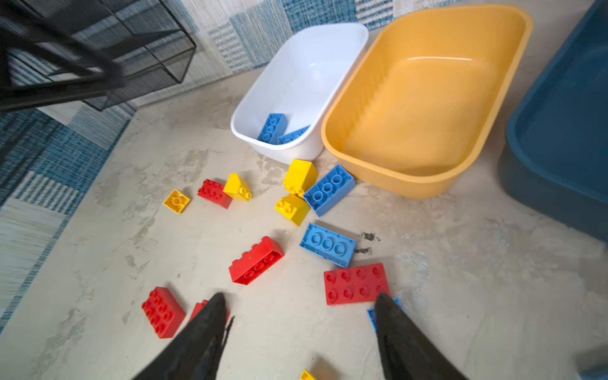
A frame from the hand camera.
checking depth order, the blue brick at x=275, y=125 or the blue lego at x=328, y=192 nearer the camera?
blue lego
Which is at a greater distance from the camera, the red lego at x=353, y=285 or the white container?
white container
